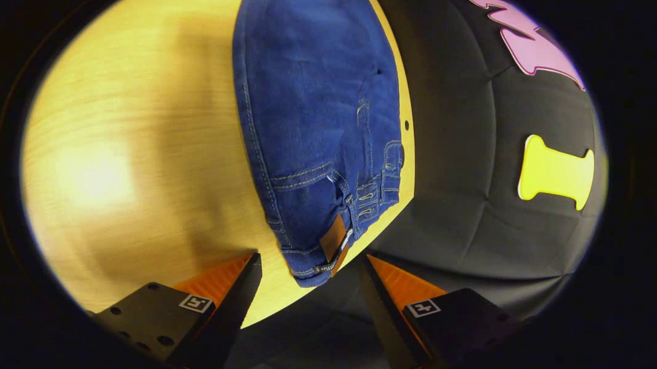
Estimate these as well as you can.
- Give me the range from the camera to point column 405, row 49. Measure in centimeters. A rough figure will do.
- The depth is 38 centimeters.
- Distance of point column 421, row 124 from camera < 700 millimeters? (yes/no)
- Yes
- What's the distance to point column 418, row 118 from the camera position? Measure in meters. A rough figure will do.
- Maybe 0.47 meters.
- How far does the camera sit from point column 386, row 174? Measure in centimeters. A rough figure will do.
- 31 centimeters or so.
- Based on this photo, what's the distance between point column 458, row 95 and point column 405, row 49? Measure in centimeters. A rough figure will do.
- Roughly 20 centimeters in a straight line.
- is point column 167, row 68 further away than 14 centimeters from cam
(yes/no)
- No
